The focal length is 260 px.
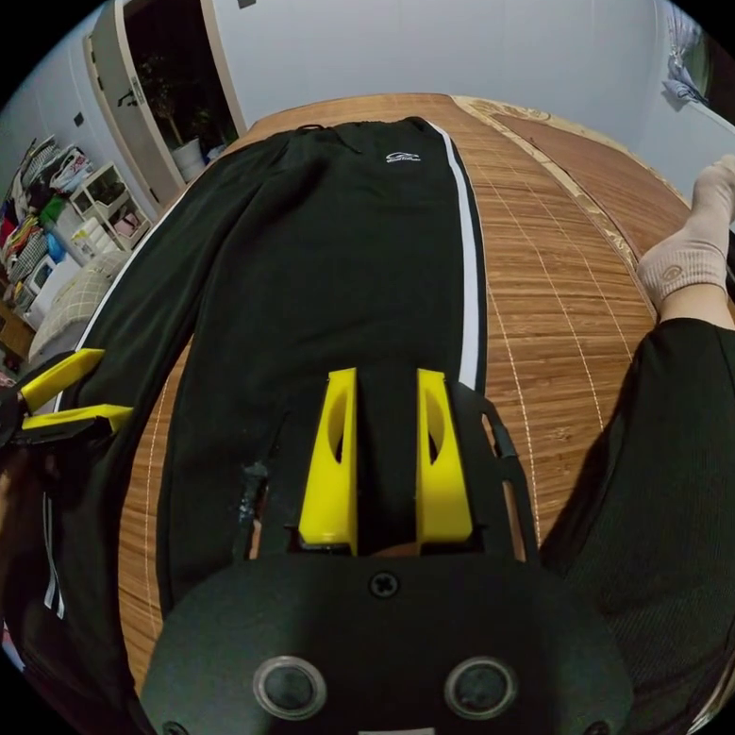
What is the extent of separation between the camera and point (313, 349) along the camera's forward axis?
265mm

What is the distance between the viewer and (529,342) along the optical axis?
9.85 inches

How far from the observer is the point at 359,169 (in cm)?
44.0

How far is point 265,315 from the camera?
0.292 m

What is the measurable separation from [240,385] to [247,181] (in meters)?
0.527

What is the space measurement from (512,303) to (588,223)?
31.3 cm

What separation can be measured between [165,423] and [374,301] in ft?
0.931

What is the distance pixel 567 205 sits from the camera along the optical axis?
369 millimetres

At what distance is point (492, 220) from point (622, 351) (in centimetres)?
27.1

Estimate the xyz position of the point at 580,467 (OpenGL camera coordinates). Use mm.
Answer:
(201, -93, -187)

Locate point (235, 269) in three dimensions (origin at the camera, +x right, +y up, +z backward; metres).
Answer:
(-0.181, 0.134, -0.327)

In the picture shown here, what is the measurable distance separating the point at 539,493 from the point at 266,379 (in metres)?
0.280

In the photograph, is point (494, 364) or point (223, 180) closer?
point (494, 364)

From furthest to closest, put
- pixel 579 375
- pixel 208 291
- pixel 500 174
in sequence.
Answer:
pixel 500 174 > pixel 208 291 > pixel 579 375

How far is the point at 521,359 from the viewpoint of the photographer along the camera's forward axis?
0.799ft

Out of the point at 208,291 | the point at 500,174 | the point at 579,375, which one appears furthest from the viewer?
the point at 500,174

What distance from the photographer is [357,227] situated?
35.0 cm

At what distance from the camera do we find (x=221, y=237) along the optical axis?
13.52 inches

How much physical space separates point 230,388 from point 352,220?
0.930ft

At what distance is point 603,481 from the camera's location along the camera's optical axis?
6.80 inches

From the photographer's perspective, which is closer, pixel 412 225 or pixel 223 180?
pixel 412 225

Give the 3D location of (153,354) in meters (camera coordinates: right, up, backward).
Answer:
(-0.291, 0.022, -0.294)
